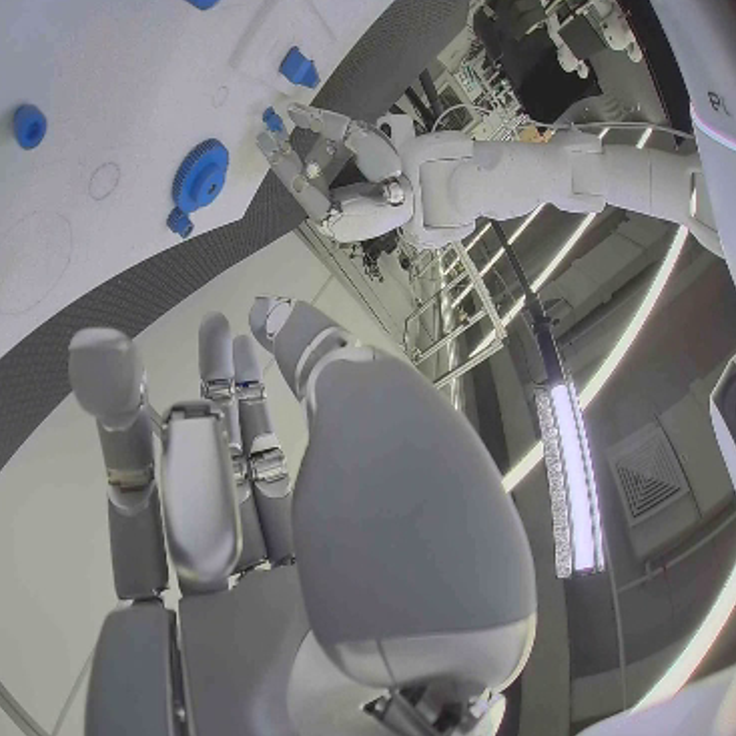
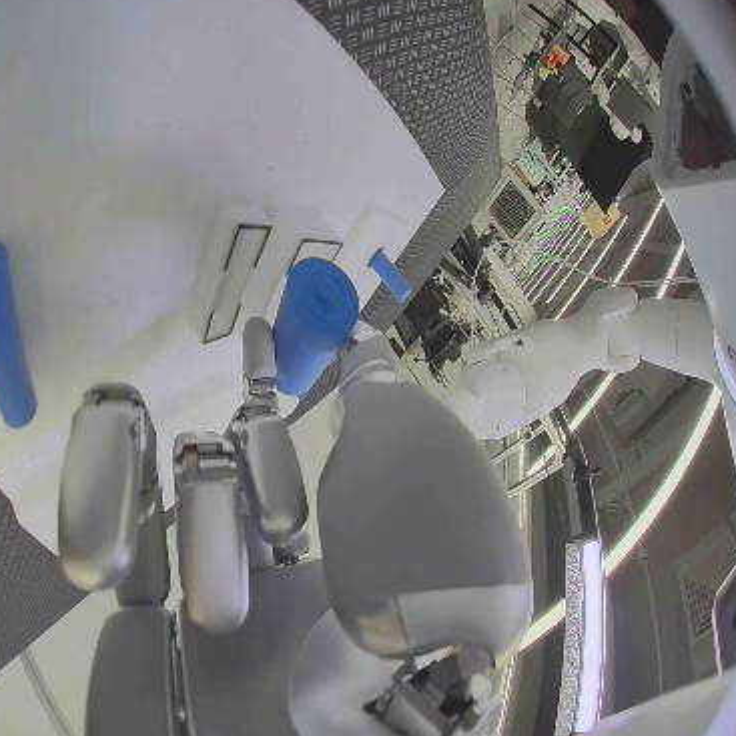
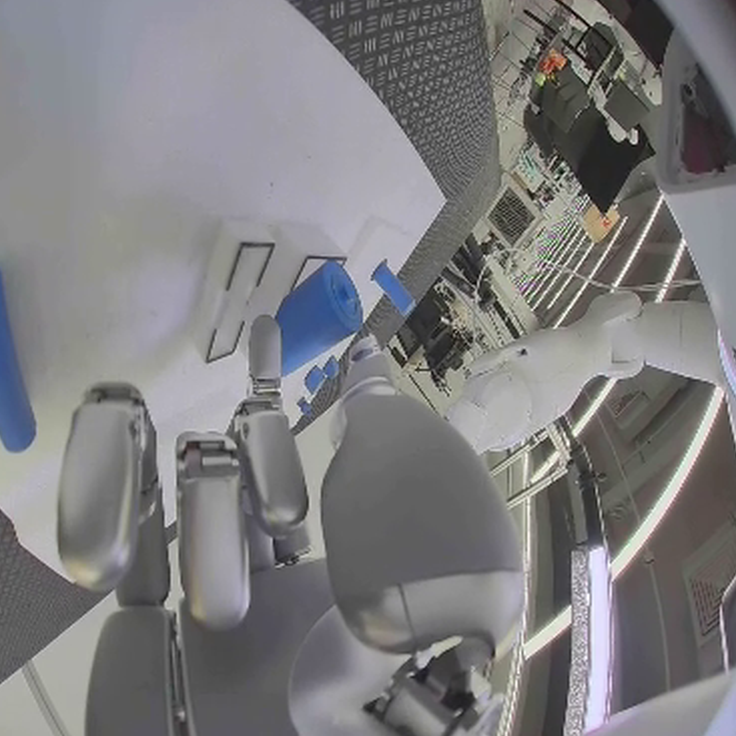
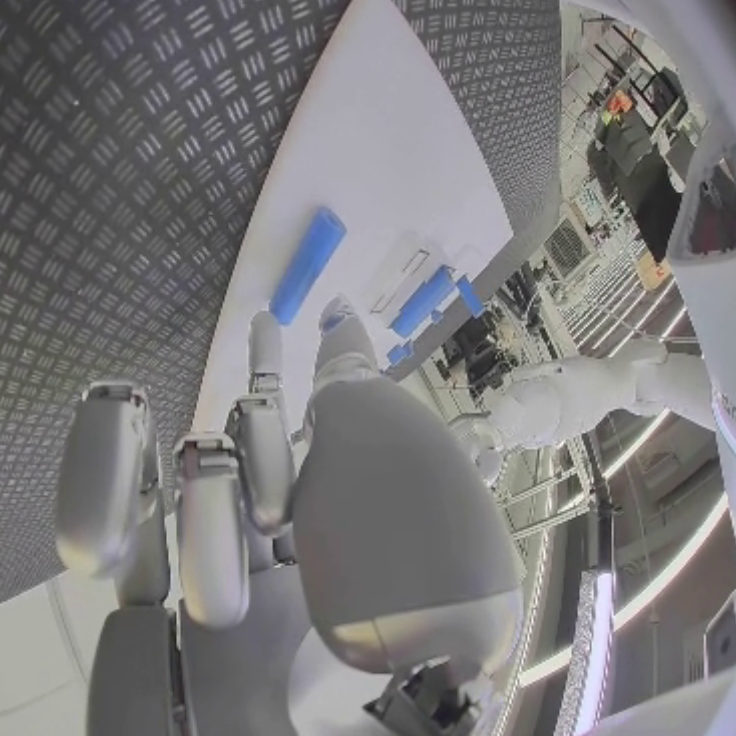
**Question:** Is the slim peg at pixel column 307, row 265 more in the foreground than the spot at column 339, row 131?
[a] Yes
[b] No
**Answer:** b

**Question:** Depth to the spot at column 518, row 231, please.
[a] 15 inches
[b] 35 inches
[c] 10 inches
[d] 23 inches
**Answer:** a

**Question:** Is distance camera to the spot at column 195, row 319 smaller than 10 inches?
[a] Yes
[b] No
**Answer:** a

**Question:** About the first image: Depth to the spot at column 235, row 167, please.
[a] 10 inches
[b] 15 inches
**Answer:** a

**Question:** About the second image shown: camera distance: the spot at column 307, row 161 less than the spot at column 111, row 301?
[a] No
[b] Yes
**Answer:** a

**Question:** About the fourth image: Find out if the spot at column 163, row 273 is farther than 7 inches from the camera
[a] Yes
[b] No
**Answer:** b

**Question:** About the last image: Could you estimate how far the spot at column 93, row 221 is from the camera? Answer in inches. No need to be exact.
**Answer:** 2 inches

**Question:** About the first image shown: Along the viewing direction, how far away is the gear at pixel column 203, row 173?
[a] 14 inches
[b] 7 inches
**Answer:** b

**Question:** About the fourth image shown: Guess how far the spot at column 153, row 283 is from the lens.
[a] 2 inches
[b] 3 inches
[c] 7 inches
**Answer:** b

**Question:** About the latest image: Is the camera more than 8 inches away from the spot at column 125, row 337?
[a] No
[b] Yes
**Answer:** a

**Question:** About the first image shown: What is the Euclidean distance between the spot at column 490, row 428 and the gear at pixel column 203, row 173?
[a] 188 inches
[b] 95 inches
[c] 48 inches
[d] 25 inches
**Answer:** b

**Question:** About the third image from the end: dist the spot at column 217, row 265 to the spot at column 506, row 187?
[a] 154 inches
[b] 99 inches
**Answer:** b

